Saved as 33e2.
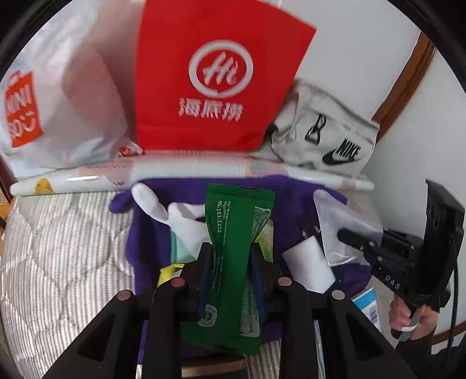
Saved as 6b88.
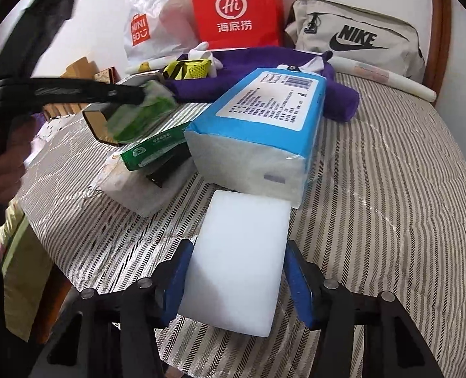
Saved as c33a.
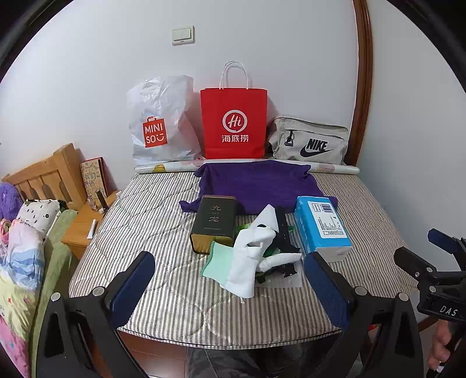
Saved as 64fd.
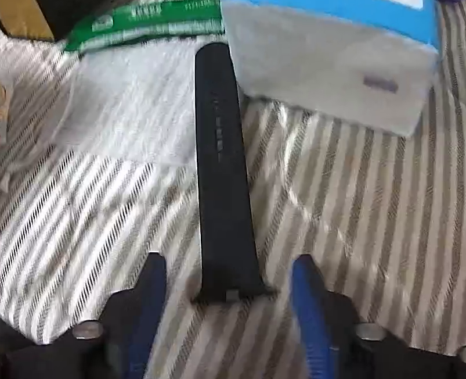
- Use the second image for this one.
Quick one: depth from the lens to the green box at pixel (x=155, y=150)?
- About 0.21 m
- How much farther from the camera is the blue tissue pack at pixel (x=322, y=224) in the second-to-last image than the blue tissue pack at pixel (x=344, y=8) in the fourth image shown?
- 0.21 m
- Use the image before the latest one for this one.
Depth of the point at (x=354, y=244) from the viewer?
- About 0.35 m
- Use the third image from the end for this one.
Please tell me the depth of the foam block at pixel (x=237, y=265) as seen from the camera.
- About 0.10 m
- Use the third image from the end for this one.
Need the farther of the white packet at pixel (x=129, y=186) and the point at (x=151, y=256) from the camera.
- The white packet at pixel (x=129, y=186)
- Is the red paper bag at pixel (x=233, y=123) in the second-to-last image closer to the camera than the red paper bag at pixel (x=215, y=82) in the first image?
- No
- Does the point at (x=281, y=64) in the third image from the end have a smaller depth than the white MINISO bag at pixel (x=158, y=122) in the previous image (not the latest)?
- Yes
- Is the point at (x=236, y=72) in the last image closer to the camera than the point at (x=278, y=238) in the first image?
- Yes
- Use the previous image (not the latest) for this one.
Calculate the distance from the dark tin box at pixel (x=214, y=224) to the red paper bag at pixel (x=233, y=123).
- About 0.41 m
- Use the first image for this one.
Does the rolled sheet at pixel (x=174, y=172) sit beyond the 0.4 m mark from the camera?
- No
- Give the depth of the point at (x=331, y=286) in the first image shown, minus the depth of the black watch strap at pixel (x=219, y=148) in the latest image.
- 0.06 m
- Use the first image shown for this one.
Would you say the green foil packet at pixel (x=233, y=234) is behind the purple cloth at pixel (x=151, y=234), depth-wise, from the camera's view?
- No
